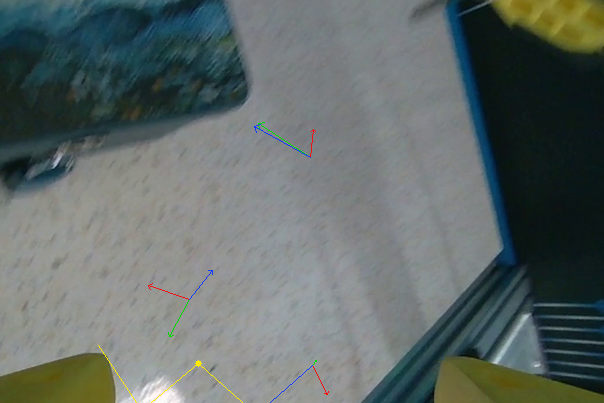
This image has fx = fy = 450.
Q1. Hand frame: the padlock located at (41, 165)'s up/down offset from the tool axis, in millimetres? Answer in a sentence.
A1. You need 7 mm up.

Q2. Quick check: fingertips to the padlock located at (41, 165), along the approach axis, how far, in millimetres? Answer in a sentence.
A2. That'd be 101 mm.

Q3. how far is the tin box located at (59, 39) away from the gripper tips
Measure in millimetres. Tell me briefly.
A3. My estimate: 135 mm.

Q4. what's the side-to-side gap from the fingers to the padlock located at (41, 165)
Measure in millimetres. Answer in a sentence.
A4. It's 94 mm to the left.

